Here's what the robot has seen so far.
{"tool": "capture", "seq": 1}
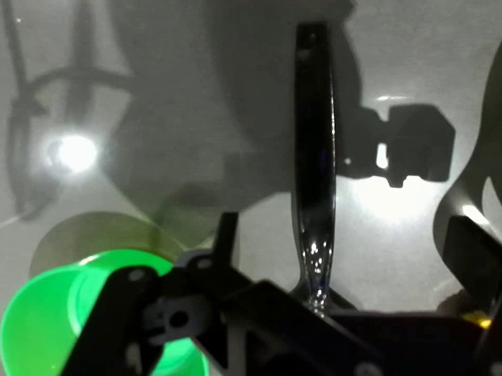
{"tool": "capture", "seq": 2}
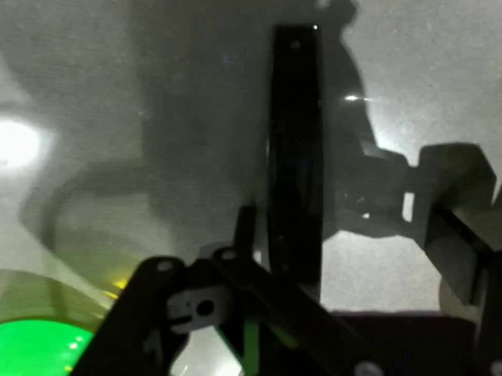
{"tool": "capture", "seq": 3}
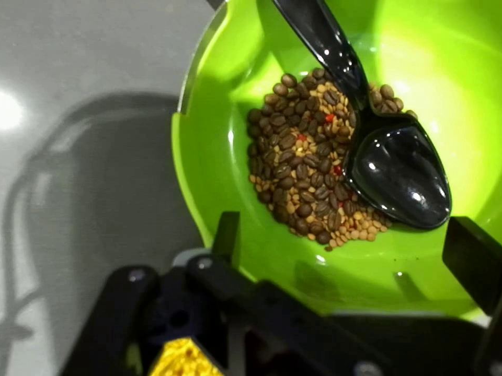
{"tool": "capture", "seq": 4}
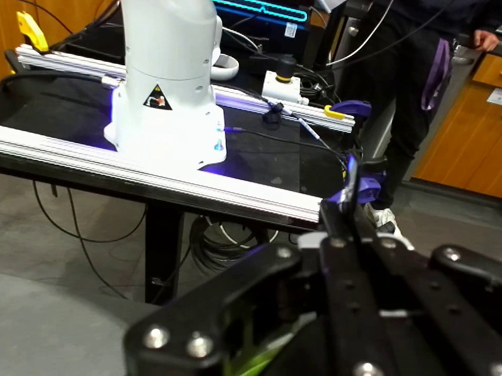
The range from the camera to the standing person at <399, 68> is 59.5 inches.
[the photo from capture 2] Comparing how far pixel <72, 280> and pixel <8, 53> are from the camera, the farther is pixel <72, 280>.
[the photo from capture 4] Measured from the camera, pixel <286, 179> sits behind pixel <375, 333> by 20.6 inches.
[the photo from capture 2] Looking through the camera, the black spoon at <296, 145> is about 5.4 inches away.
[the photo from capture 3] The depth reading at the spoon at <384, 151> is 9.0 inches.
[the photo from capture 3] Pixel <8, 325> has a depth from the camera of 9.3 inches.
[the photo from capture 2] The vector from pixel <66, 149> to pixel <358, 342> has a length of 5.2 inches.
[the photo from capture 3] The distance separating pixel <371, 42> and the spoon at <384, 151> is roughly 3.0 inches.
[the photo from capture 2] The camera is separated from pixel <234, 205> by 6.2 inches.
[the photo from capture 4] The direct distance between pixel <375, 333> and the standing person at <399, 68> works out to 64.1 inches.
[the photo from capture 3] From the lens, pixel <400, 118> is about 9.0 inches away.
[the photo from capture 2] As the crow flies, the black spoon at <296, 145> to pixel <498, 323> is 3.2 inches.
